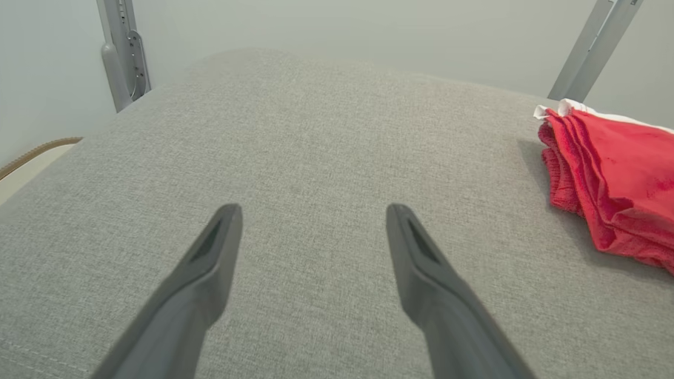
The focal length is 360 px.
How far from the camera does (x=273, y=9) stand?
0.781 m

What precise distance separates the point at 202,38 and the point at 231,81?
52.7 cm

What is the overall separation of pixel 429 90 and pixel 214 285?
420mm

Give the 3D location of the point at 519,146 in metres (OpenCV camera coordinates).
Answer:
(0.173, -0.041, 0.359)

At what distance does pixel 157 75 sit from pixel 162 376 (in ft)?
3.347

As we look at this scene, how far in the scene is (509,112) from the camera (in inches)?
16.75

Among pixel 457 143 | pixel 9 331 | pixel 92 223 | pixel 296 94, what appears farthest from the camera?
pixel 296 94

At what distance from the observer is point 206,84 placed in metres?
0.406

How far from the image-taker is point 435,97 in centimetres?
43.3

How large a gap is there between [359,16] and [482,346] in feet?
2.626

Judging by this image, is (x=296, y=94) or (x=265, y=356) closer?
(x=265, y=356)

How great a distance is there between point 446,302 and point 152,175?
257 millimetres

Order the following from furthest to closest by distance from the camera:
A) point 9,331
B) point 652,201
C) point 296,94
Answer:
point 296,94, point 652,201, point 9,331

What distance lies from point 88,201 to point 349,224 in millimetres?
189

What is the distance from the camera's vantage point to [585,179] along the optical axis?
0.899 feet

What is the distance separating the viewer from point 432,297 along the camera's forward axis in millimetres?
79

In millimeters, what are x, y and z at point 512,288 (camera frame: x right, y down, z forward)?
(110, 62, 235)

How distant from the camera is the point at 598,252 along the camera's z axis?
0.869 feet

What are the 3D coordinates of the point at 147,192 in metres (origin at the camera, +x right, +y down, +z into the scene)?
(-0.139, 0.002, 0.253)

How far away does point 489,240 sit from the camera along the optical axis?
26.0 centimetres

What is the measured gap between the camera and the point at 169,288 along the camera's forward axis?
0.070 m

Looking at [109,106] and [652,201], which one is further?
[109,106]
